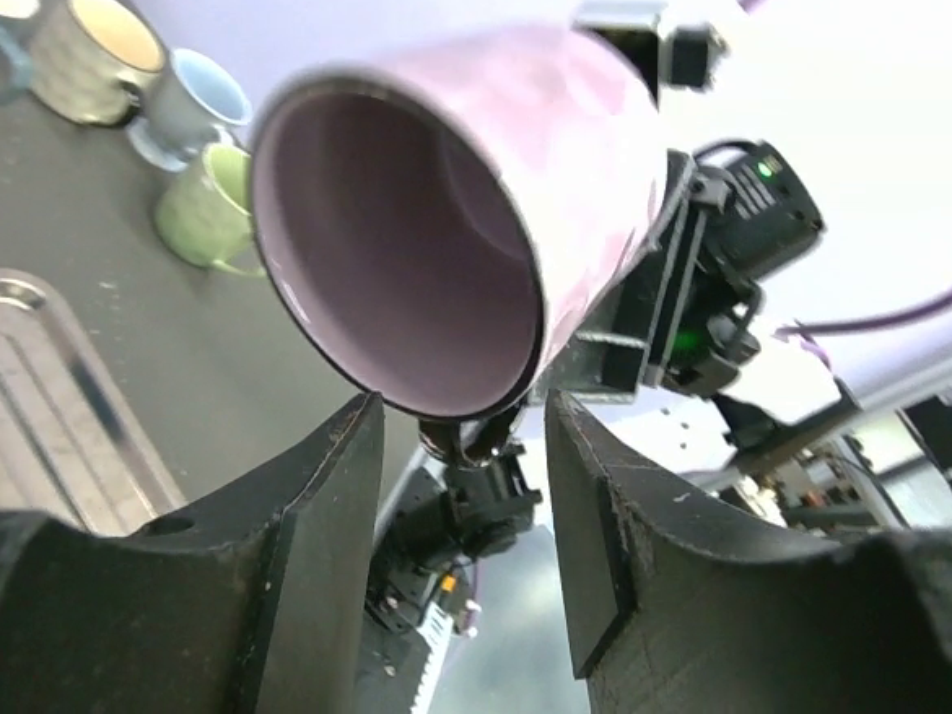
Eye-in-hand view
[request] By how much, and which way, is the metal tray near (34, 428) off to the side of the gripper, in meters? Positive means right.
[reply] -0.273
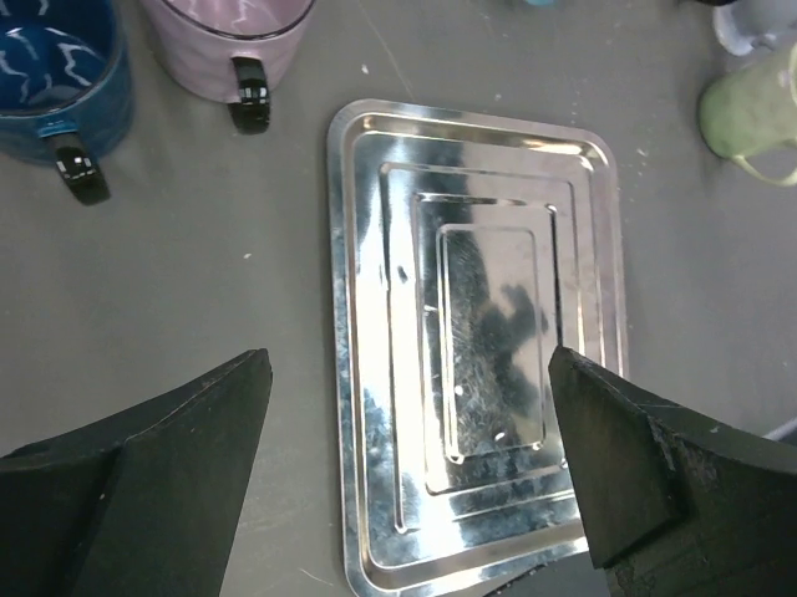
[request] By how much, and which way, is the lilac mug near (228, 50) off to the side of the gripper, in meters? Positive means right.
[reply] -0.090
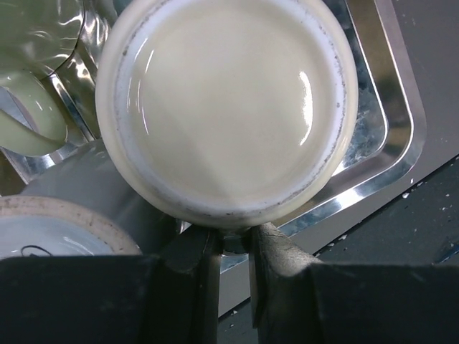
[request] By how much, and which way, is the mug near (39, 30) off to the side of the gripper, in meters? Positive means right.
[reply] -0.084
